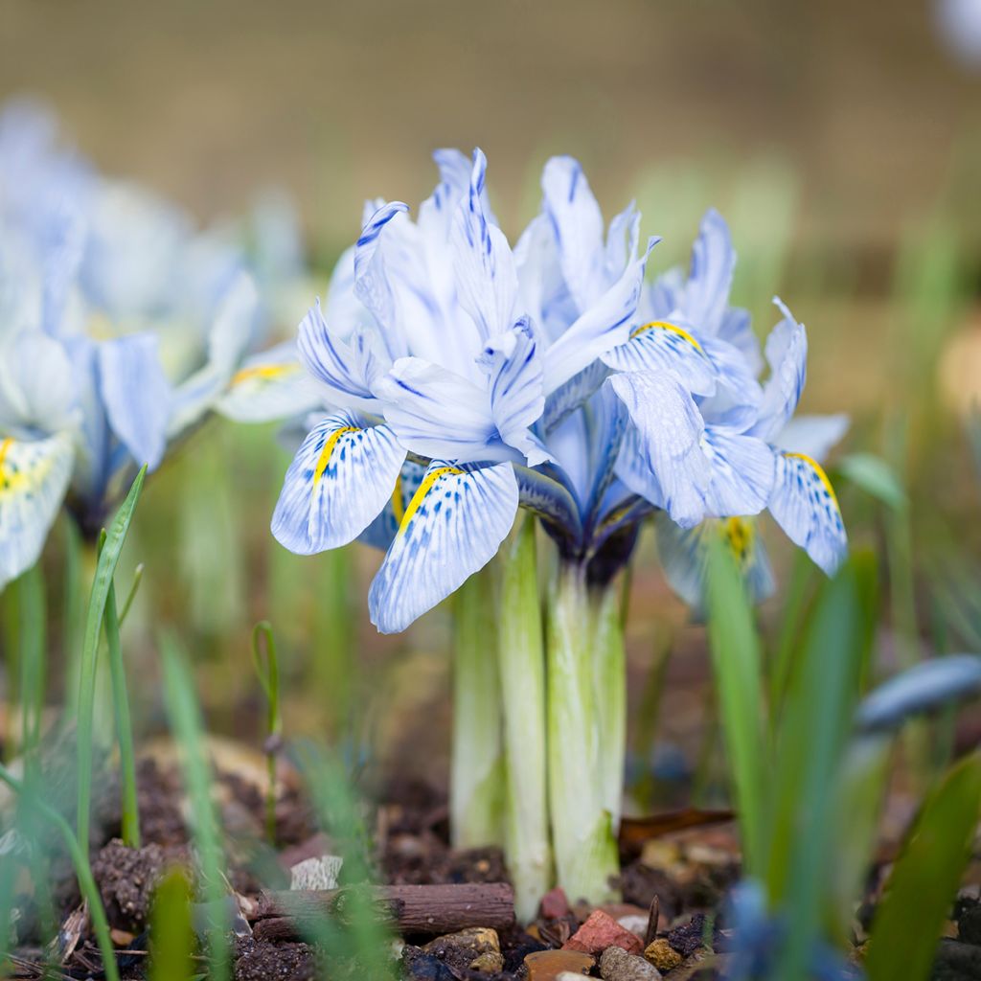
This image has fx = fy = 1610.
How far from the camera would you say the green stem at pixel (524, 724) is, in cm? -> The z-distance from the camera to the green stem at pixel (524, 724) is 27.6 cm.
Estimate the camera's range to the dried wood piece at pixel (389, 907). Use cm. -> The distance between the lens and the dried wood piece at pixel (389, 907) is 25.9 cm.
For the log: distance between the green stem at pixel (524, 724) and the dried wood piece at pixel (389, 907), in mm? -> The distance separating the green stem at pixel (524, 724) and the dried wood piece at pixel (389, 907) is roughly 39 mm.
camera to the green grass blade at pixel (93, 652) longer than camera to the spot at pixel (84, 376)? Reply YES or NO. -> NO
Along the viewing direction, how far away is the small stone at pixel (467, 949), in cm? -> The range from the camera to the small stone at pixel (467, 949) is 25.9 cm.
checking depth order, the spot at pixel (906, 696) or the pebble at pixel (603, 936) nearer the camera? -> Between the spot at pixel (906, 696) and the pebble at pixel (603, 936), the one closer to the camera is the spot at pixel (906, 696).
